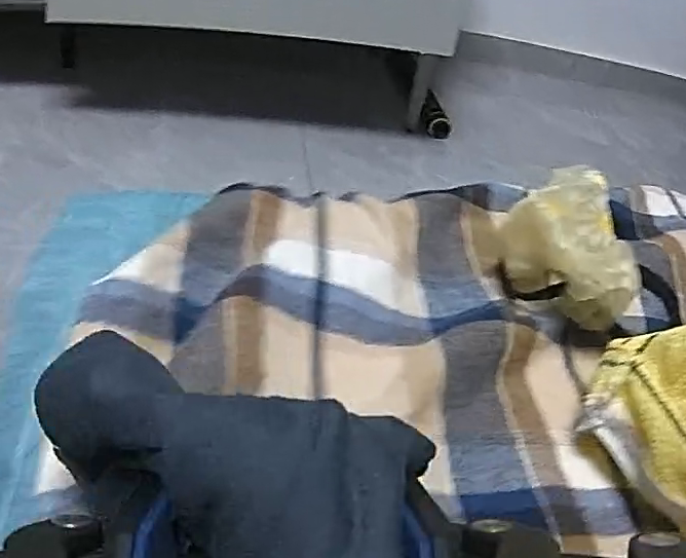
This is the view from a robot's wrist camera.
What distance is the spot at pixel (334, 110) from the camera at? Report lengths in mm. Around 1334 millimetres.
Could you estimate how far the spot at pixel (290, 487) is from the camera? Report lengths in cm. Around 12.8 centimetres.
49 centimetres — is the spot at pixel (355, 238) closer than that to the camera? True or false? True.
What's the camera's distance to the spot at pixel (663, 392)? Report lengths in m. Around 0.244 metres.
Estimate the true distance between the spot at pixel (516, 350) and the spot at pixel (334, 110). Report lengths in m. Around 1.095 metres.
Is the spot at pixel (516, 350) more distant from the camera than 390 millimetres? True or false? False.
